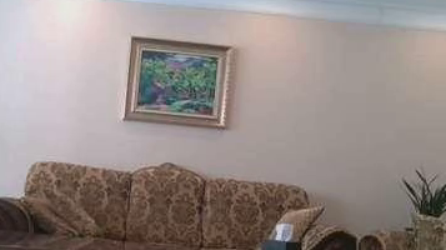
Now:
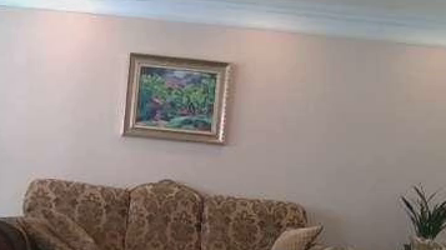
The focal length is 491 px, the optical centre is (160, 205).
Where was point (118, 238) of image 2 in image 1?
[119, 220]
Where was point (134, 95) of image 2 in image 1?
[135, 79]
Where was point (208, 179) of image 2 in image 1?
[209, 163]
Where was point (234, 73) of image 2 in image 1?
[235, 57]
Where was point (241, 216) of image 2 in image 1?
[243, 199]
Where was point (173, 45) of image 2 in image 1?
[174, 29]
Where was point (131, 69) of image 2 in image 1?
[133, 53]
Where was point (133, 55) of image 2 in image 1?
[134, 39]
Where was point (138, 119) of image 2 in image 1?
[139, 103]
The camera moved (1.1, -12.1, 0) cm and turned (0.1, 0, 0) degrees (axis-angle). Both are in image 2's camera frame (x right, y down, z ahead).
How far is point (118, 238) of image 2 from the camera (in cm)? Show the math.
In image 1: (119, 220)
Lens distortion: small
Corrected for the turn = (119, 220) rotated by (-0.1, 0, 0) degrees = (119, 221)
Disparity in y = 221 - 238 = -17 px
Pixels from centre = 221 - 205 = 16 px
Depth = (focal length · move down - pixels from centre · move ahead) / disparity = (491 · (-12.1) - 16 · 0) / (-17) = (-5941.1 - 0) / (-17) = -5941.1 / (-17) = 349.5 cm
